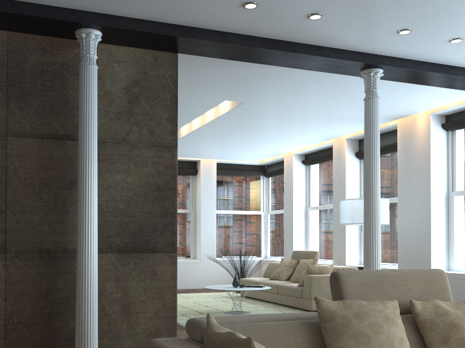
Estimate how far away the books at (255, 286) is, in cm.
828.2
